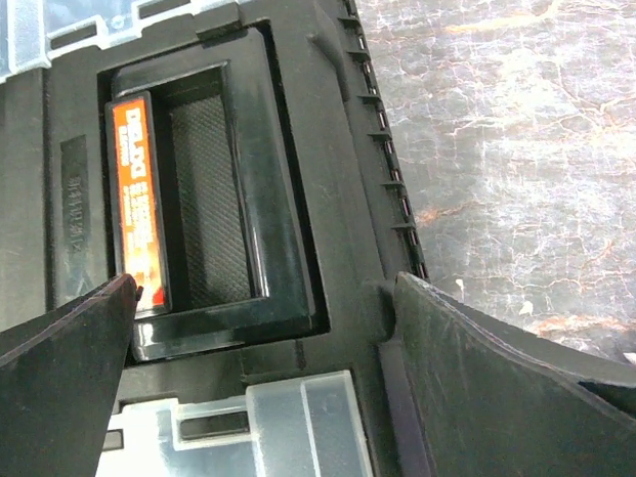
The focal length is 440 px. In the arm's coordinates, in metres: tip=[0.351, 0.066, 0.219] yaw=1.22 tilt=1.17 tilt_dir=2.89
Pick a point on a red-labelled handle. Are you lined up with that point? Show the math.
Red-labelled handle: at (270, 170)
Spot straight below the gripper: (265, 284)
Gap right in the image ≈ 0.003 m
Gap up in the image ≈ 0.041 m
Image right, in the arm's axes = (cos(yaw), sin(yaw)) = (cos(1.22), sin(1.22)) = (0.344, 0.939)
Image up, in the arm's axes = (-sin(yaw), cos(yaw)) = (-0.939, 0.344)
Move = gap right × image right + gap up × image up = 0.003 × (0.344, 0.939) + 0.041 × (-0.939, 0.344) = (-0.037, 0.017) m
New position = tip + move = (0.351, 0.066) + (-0.037, 0.017) = (0.314, 0.083) m
Length of the move = √((-0.037)² + 0.017²) = 0.041 m
Lined up (within 0.02 m)? 0.041 ≥ 0.02, so no
